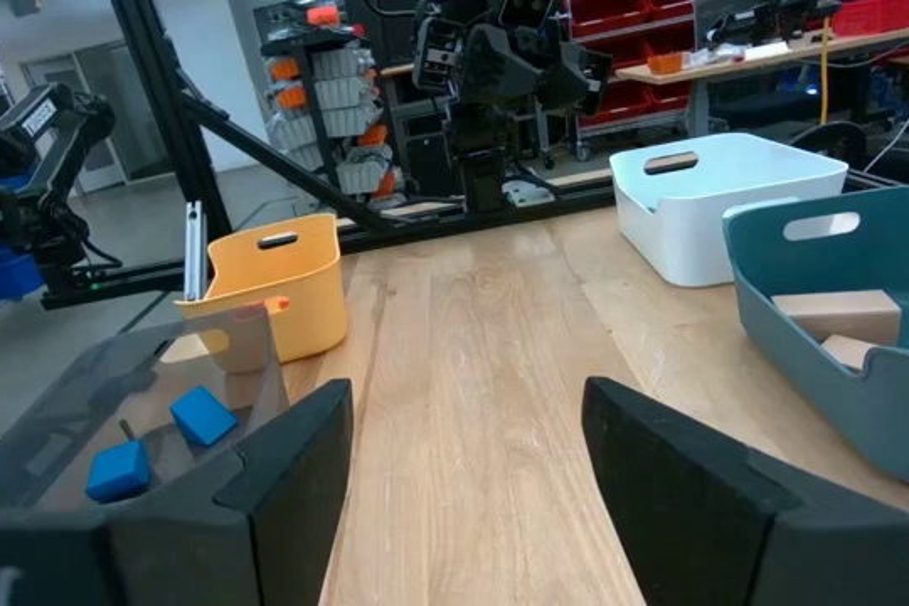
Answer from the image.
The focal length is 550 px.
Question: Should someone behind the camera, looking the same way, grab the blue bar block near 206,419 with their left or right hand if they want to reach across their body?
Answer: Right

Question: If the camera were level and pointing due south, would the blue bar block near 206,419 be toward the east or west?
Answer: East

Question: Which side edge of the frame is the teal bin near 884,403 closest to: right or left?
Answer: Right

